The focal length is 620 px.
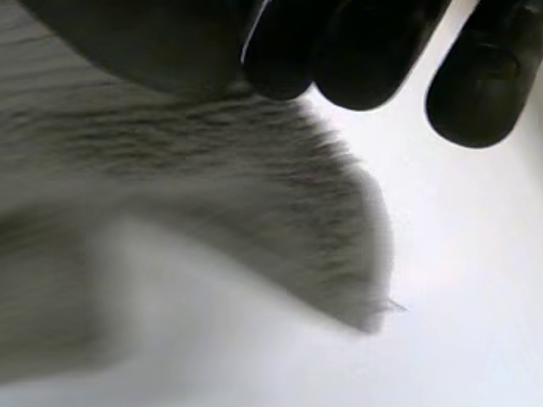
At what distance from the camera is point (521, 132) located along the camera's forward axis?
0.574 metres

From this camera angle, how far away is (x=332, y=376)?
13.47 inches

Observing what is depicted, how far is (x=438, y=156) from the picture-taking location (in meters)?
0.463

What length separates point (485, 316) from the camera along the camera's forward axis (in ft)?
1.381

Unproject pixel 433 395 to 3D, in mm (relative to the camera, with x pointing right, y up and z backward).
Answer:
(95, -112, -371)

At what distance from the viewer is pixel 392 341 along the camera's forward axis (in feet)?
1.215

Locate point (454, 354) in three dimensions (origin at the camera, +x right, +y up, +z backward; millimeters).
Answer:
(113, -93, -392)

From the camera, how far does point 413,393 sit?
1.194 feet

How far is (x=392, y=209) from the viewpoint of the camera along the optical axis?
1.327 feet

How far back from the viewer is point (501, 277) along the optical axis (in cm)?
44.9

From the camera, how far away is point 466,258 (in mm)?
434

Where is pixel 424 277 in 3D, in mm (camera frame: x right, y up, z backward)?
(98, -47, -402)
